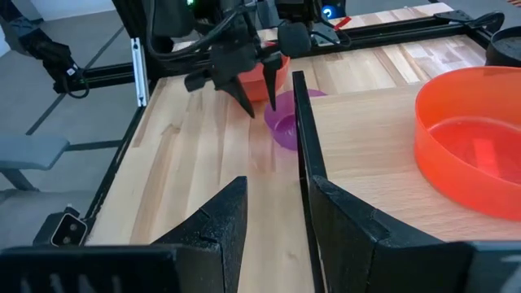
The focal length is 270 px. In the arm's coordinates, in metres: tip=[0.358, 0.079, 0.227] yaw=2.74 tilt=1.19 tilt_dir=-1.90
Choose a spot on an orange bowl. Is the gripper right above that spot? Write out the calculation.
Orange bowl: pixel (254, 84)
Going straight down, the gripper lands: below the image
Offset right in the image: about -0.048 m
Offset up in the image: about 0.357 m
Image right, in the arm's axes = (cos(yaw), sin(yaw)) = (cos(2.74), sin(2.74)) = (-0.920, 0.391)
Image up, in the arm's axes = (-sin(yaw), cos(yaw)) = (-0.391, -0.920)
Move = offset right * image right + offset up * image up = -0.048 * (-0.920, 0.391) + 0.357 * (-0.391, -0.920) = (-0.095, -0.347) m
Target = tip + move = (0.358, 0.079) + (-0.095, -0.347) = (0.263, -0.268) m
Distance to move = sqrt((-0.095)^2 + (-0.347)^2) = 0.360 m
Lined up (within 0.02 m)? 0.360 >= 0.02, so no
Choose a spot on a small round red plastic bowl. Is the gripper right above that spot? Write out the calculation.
Small round red plastic bowl: pixel (467, 141)
Going straight down, the gripper lands: below the image
Offset right in the image: about 0.144 m
Offset up in the image: about 0.091 m
Image right, in the arm's axes = (cos(yaw), sin(yaw)) = (cos(2.74), sin(2.74)) = (-0.920, 0.391)
Image up, in the arm's axes = (-sin(yaw), cos(yaw)) = (-0.391, -0.920)
Move = offset right * image right + offset up * image up = 0.144 * (-0.920, 0.391) + 0.091 * (-0.391, -0.920) = (-0.168, -0.027) m
Target = tip + move = (0.358, 0.079) + (-0.168, -0.027) = (0.190, 0.052) m
Distance to move = sqrt((-0.168)^2 + (-0.027)^2) = 0.170 m
Lined up (within 0.02 m)? 0.170 >= 0.02, so no
